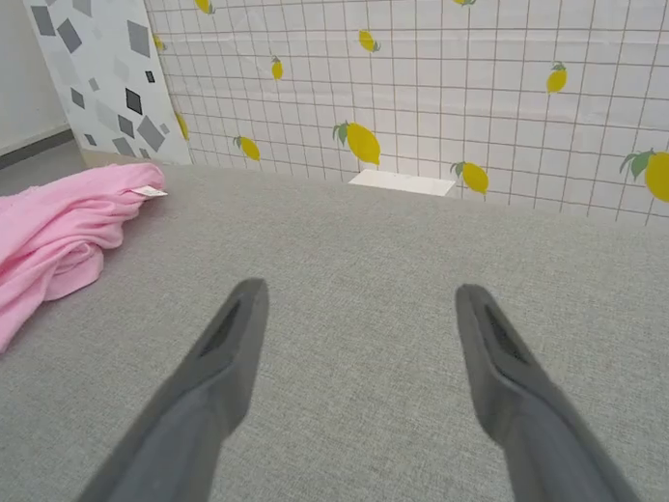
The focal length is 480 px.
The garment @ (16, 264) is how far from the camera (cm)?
36.4 cm
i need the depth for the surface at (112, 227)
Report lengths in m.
0.427 m
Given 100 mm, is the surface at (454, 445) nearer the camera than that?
No
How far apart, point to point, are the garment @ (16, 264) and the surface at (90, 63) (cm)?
124.6 cm
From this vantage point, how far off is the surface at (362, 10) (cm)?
90.0 cm
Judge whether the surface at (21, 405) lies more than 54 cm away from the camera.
No
